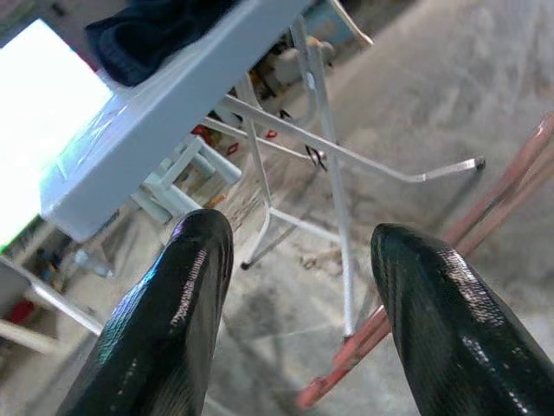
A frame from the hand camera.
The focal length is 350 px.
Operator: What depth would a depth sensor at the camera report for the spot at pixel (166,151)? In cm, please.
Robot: I'd estimate 36.2 cm.
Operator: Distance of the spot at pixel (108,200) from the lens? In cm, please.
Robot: Its depth is about 34.6 cm.
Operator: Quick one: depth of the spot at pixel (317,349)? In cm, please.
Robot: Its depth is about 92.1 cm.
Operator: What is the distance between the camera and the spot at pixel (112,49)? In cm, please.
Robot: Approximately 40.6 cm.
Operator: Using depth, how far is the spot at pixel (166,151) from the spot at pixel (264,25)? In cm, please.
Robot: About 17.3 cm apart.
